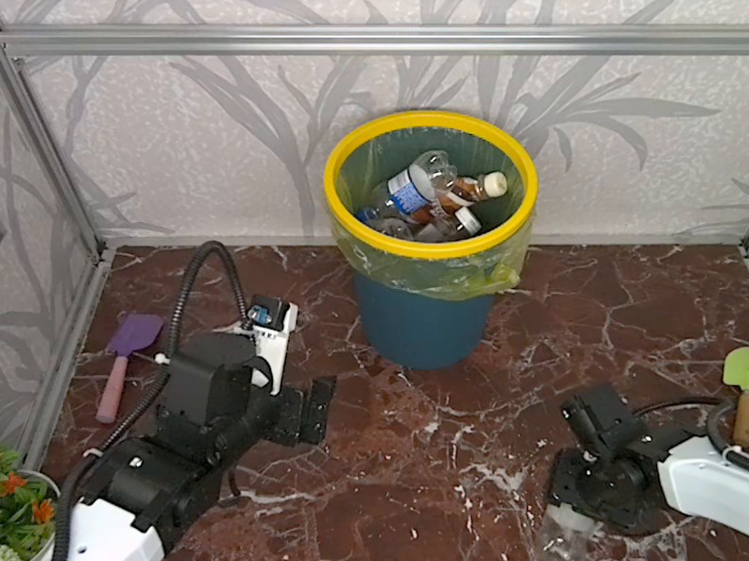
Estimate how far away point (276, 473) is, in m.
0.959
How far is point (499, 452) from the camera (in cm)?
98.0
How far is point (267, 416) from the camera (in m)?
0.663
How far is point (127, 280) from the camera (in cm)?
119.5
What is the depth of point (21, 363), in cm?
106.5
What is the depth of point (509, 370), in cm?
106.9
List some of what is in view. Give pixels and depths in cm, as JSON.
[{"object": "yellow-green bin liner bag", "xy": [438, 227], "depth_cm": 99.2}, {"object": "purple toy shovel", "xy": [131, 331], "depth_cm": 109.3}, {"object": "teal bin with yellow rim", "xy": [430, 233], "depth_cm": 99.8}]
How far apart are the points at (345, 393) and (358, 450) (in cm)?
9.4
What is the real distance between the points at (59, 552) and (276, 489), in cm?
47.7
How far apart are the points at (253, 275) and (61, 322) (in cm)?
33.4
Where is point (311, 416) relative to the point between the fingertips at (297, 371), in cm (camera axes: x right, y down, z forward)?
2.6, 3.7, -8.4
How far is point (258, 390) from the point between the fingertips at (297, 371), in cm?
11.4
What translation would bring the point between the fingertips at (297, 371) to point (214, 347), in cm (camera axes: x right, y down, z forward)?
-4.1, -4.0, -19.9
